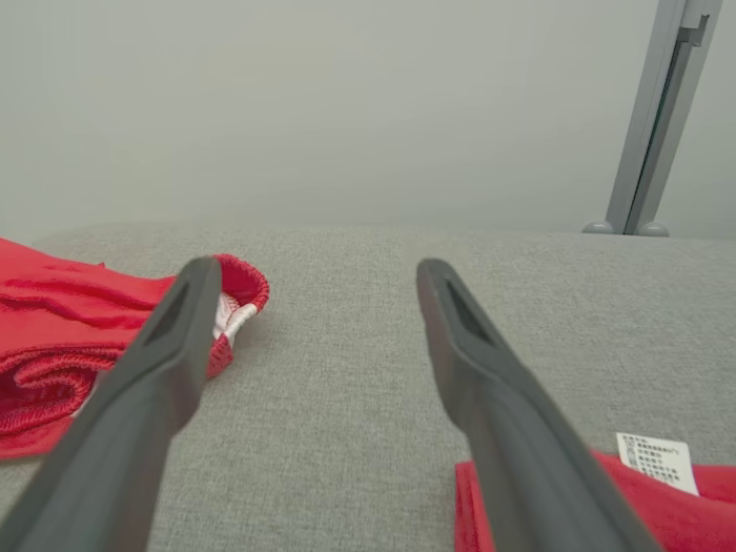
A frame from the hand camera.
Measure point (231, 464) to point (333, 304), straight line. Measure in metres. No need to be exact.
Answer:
0.12
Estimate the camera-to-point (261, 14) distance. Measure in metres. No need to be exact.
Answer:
0.60
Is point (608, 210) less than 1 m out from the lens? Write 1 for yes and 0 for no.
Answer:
1
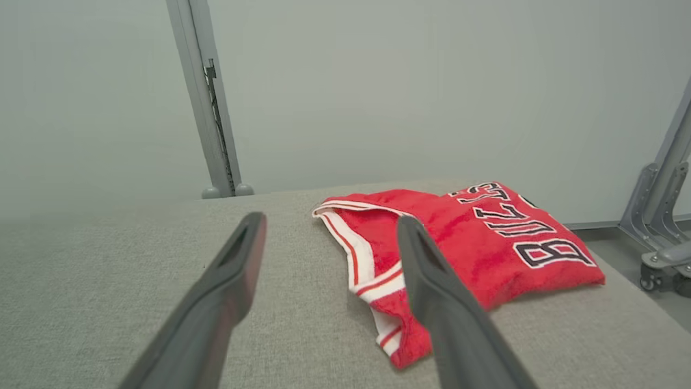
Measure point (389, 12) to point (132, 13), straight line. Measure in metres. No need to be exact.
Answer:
0.44
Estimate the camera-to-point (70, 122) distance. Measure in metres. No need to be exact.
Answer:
0.60
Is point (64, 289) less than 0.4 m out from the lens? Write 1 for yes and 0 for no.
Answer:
1
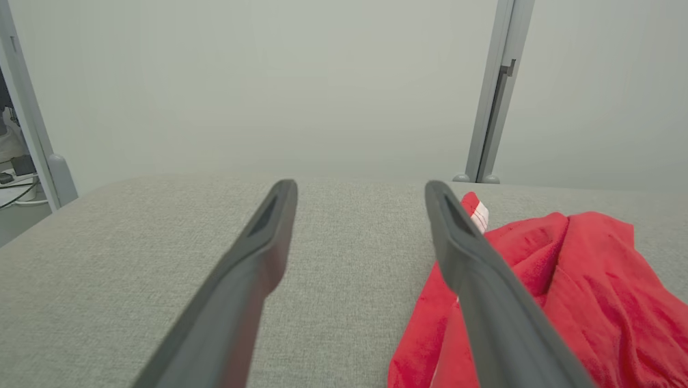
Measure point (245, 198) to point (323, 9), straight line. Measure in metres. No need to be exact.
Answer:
0.41
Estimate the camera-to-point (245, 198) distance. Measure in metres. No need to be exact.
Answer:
0.42
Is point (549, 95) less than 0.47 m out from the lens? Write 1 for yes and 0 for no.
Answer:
0
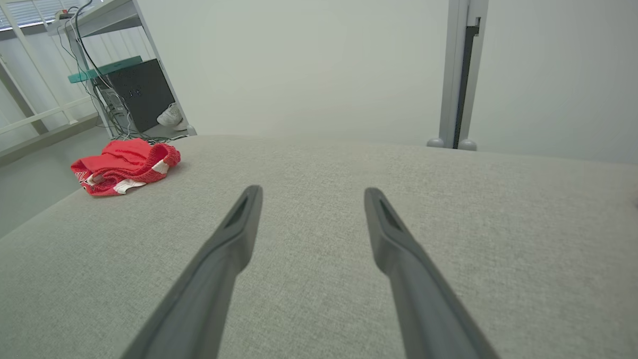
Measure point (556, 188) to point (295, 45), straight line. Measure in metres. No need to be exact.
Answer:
0.63
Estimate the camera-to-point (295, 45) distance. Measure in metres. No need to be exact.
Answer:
0.68
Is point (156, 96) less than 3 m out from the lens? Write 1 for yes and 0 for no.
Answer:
1
